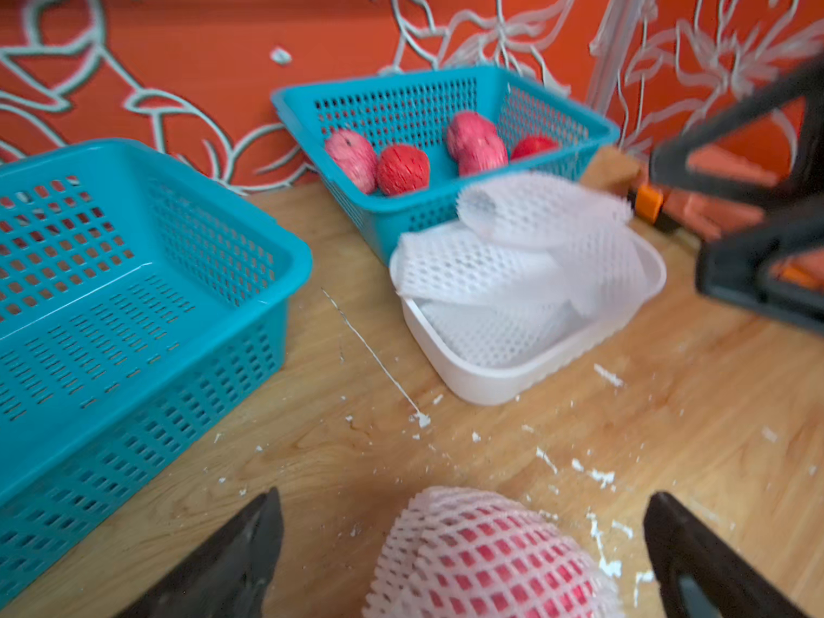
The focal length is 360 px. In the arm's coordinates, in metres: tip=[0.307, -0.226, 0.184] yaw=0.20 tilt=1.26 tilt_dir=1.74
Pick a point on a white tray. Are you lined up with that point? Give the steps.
White tray: at (486, 386)
Where the gripper would land if lowered vertically: (438, 615)
Error right in the picture ~ 0.027 m
Error up in the picture ~ 0.117 m
Picture right, in the arm's axes = (cos(yaw), sin(yaw)) = (cos(0.20), sin(0.20)) = (0.980, 0.199)
Picture up, in the arm's axes = (-sin(yaw), cos(yaw)) = (-0.199, 0.980)
Move = error right * picture right + error up * picture up = 0.027 * (0.980, 0.199) + 0.117 * (-0.199, 0.980) = (0.003, 0.120) m
New position = tip + move = (0.307, -0.226) + (0.003, 0.120) = (0.310, -0.106) m
Distance to move = sqrt(0.003**2 + 0.120**2) = 0.120 m
Lined up (within 0.02 m)? 0.120 >= 0.02, so no
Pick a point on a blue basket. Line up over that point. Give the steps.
Blue basket: at (118, 278)
Where the gripper would land if lowered vertically: (438, 615)
Error right in the picture ~ -0.319 m
Error up in the picture ~ 0.232 m
Picture right, in the arm's axes = (cos(yaw), sin(yaw)) = (cos(0.20), sin(0.20)) = (0.980, 0.199)
Picture up, in the arm's axes = (-sin(yaw), cos(yaw)) = (-0.199, 0.980)
Move = error right * picture right + error up * picture up = -0.319 * (0.980, 0.199) + 0.232 * (-0.199, 0.980) = (-0.359, 0.164) m
New position = tip + move = (0.307, -0.226) + (-0.359, 0.164) = (-0.052, -0.062) m
Distance to move = sqrt((-0.359)**2 + 0.164**2) = 0.395 m
Already lined up (within 0.02 m)? 0.395 >= 0.02, so no
